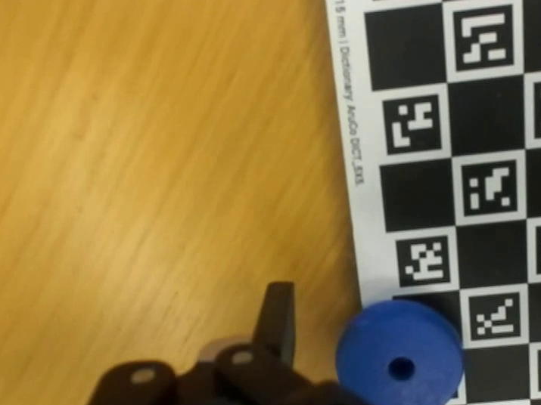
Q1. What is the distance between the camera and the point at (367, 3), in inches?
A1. 5.6 in

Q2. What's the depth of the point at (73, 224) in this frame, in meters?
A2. 0.173 m

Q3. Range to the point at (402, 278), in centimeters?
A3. 16.1 cm

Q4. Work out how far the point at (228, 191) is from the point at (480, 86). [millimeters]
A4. 76 mm

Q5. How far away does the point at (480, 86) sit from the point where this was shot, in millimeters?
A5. 143 mm

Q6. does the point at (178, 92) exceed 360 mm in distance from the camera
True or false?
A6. false

